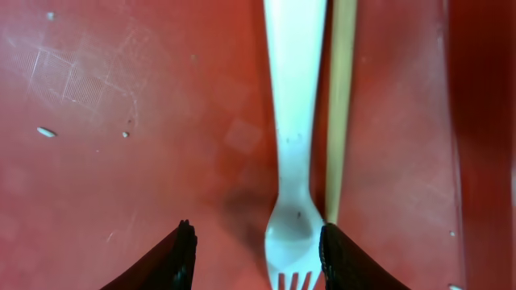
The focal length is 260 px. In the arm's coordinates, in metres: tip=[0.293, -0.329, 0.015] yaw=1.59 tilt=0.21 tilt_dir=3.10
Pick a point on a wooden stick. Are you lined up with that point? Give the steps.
Wooden stick: pixel (340, 121)
Going straight down, the gripper lands at: (255, 210)
Gap right in the picture ≈ 0.033 m
Gap up in the picture ≈ 0.040 m
Picture right, in the arm's axes = (cos(yaw), sin(yaw)) = (cos(1.59), sin(1.59)) = (-0.019, 1.000)
Picture up, in the arm's axes = (-sin(yaw), cos(yaw)) = (-1.000, -0.019)
Move = gap right × picture right + gap up × picture up = 0.033 × (-0.019, 1.000) + 0.040 × (-1.000, -0.019) = (-0.041, 0.032) m
Goal = tip + move = (0.293, -0.329) + (-0.041, 0.032) = (0.252, -0.297) m
Distance to move = √((-0.041)² + 0.032²) = 0.052 m
Lined up (within 0.02 m)? 0.052 ≥ 0.02, so no
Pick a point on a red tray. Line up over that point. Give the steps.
Red tray: pixel (121, 145)
Going straight down, the gripper lands at: (255, 210)
Gap right in the picture ≈ -0.055 m
Gap up in the picture ≈ 0.029 m
Picture right, in the arm's axes = (cos(yaw), sin(yaw)) = (cos(1.59), sin(1.59)) = (-0.019, 1.000)
Picture up, in the arm's axes = (-sin(yaw), cos(yaw)) = (-1.000, -0.019)
Move = gap right × picture right + gap up × picture up = -0.055 × (-0.019, 1.000) + 0.029 × (-1.000, -0.019) = (-0.028, -0.056) m
Goal = tip + move = (0.293, -0.329) + (-0.028, -0.056) = (0.265, -0.385) m
Distance to move = √((-0.028)² + (-0.056)²) = 0.063 m
Already lined up (within 0.02 m)? 0.063 ≥ 0.02, so no
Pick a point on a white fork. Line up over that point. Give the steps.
White fork: pixel (294, 121)
Going straight down, the gripper lands at: (255, 210)
Gap right in the picture ≈ 0.014 m
Gap up in the picture ≈ 0.042 m
Picture right, in the arm's axes = (cos(yaw), sin(yaw)) = (cos(1.59), sin(1.59)) = (-0.019, 1.000)
Picture up, in the arm's axes = (-sin(yaw), cos(yaw)) = (-1.000, -0.019)
Move = gap right × picture right + gap up × picture up = 0.014 × (-0.019, 1.000) + 0.042 × (-1.000, -0.019) = (-0.042, 0.013) m
Goal = tip + move = (0.293, -0.329) + (-0.042, 0.013) = (0.251, -0.316) m
Distance to move = √((-0.042)² + 0.013²) = 0.044 m
Already lined up (within 0.02 m)? 0.044 ≥ 0.02, so no
